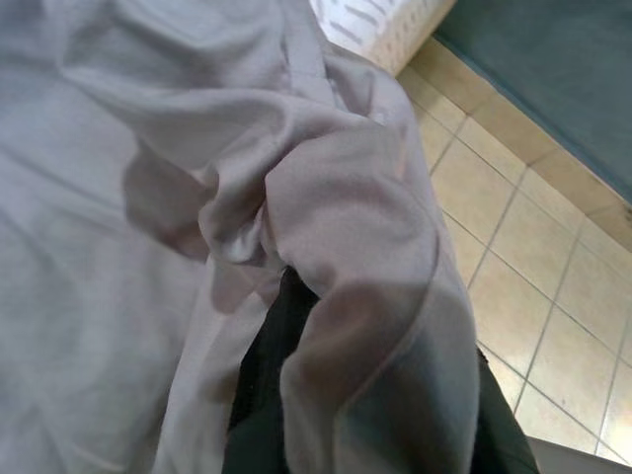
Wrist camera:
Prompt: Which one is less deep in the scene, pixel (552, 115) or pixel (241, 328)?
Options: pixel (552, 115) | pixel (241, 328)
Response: pixel (241, 328)

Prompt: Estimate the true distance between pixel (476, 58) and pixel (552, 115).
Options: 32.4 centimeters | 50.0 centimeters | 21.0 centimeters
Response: 21.0 centimeters

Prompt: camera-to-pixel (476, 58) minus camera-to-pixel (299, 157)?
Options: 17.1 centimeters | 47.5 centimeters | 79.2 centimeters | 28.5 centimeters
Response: 79.2 centimeters

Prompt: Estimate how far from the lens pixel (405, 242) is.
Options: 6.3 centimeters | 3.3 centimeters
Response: 6.3 centimeters

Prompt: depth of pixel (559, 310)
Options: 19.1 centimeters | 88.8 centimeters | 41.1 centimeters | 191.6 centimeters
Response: 88.8 centimeters

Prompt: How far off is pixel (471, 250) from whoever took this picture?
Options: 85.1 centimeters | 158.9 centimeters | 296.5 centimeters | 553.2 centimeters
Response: 85.1 centimeters

